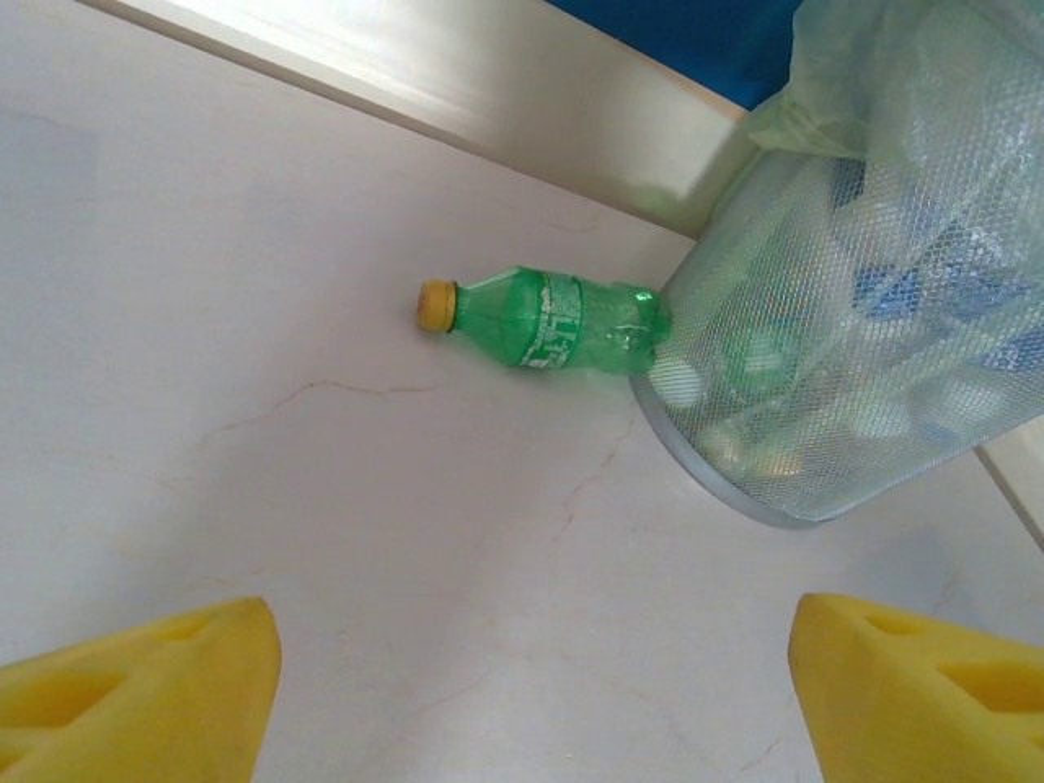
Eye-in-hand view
Q1. Check this for me: is the green bottle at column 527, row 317 narrower than 3.2 inches? Return a boolean.
A1. True

Q2. Considering the location of the green bottle at column 527, row 317, what displacement along the camera's left/right, up/down and forward/back would the yellow cap at column 436, row 305 need to reach it? No need to be exact.
A2. Right 2 inches / down 0 inches / forward 0 inches

